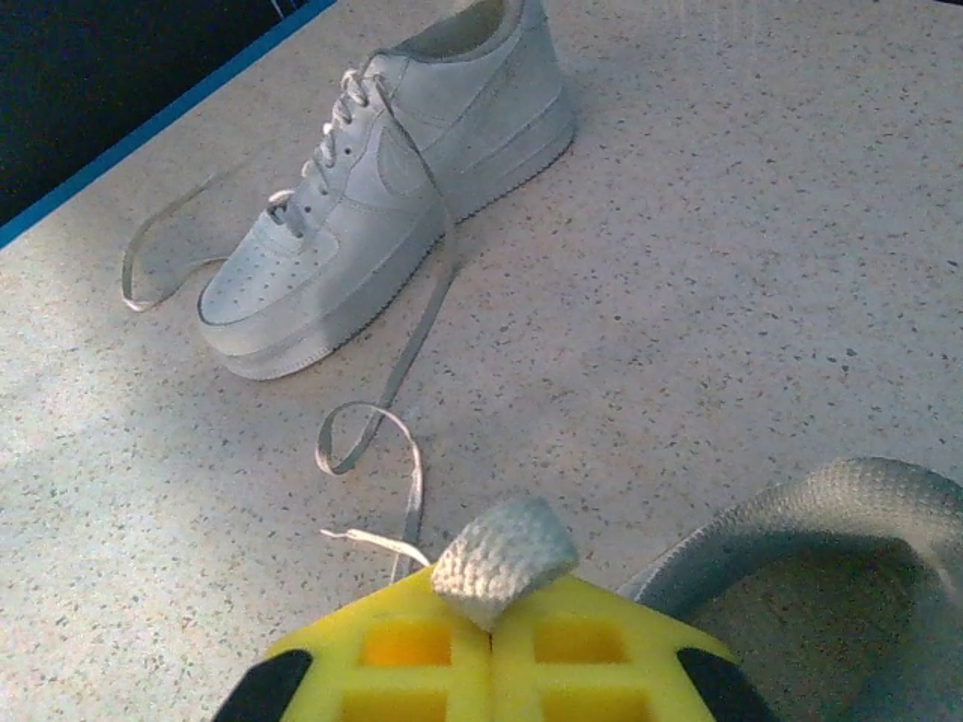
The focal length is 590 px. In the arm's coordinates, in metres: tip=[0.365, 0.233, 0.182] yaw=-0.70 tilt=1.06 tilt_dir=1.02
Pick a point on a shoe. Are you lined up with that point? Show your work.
Shoe: pixel (456, 113)
Going straight down, the gripper lands at: (600, 685)
Error right in the picture ≈ -0.042 m
Error up in the picture ≈ 0.275 m
Picture right, in the arm's axes = (cos(yaw), sin(yaw)) = (cos(-0.70), sin(-0.70)) = (0.765, -0.644)
Picture up, in the arm's axes = (-sin(yaw), cos(yaw)) = (0.644, 0.765)
Move = error right × picture right + error up × picture up = -0.042 × (0.765, -0.644) + 0.275 × (0.644, 0.765) = (0.145, 0.237) m
Target = tip + move = (0.365, 0.233) + (0.145, 0.237) = (0.510, 0.470) m
Distance to move = √(0.145² + 0.237²) = 0.278 m
Lined up (within 0.02 m)? 0.278 ≥ 0.02, so no
